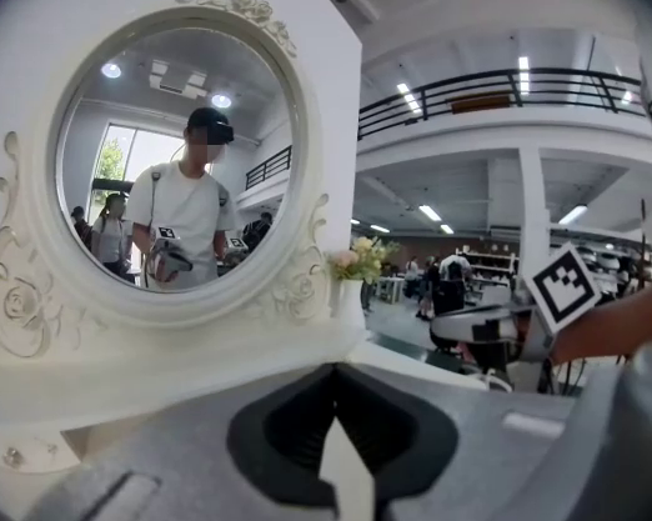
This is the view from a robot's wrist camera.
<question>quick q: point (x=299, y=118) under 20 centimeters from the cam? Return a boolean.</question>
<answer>False</answer>
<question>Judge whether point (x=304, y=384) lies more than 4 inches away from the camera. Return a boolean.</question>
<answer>False</answer>
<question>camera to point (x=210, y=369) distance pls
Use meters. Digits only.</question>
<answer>0.25</answer>
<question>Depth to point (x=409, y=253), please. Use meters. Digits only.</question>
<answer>5.04</answer>
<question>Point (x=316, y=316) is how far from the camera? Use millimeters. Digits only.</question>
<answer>494</answer>
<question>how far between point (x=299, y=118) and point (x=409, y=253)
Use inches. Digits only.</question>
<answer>206</answer>
